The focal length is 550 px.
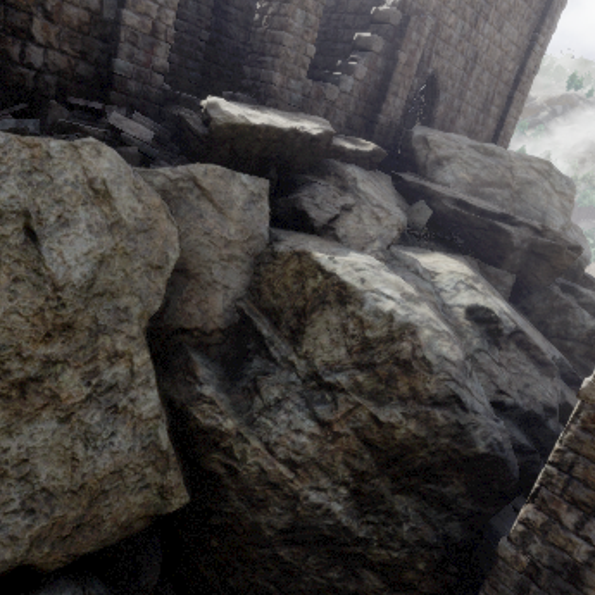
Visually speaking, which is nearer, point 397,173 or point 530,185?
point 397,173

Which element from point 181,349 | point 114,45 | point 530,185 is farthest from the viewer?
point 530,185

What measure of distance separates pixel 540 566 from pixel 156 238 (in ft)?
24.3

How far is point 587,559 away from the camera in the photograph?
7.12 metres

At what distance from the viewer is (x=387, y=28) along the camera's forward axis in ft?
62.3

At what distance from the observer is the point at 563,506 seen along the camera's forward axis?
7360 millimetres

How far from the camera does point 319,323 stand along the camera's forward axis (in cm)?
979

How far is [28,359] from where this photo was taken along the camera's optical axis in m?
7.34

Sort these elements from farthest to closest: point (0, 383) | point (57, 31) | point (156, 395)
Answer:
1. point (57, 31)
2. point (156, 395)
3. point (0, 383)

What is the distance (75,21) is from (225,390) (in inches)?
334

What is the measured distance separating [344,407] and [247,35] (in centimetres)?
1677

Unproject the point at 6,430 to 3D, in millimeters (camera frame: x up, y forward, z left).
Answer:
(-1787, 6973, 3893)

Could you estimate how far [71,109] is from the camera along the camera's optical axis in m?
11.7

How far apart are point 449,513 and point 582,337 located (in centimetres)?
1100

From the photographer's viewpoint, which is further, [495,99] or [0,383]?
[495,99]

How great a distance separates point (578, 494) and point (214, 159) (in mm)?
8750

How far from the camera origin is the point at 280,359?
976 centimetres

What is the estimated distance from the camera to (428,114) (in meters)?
23.1

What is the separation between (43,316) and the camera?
24.7ft

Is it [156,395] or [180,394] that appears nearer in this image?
[156,395]

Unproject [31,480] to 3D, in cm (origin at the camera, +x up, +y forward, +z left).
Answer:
(-250, 705, 361)

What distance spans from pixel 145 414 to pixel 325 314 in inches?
140

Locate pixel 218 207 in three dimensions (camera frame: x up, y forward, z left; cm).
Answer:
(158, 1027, 149)
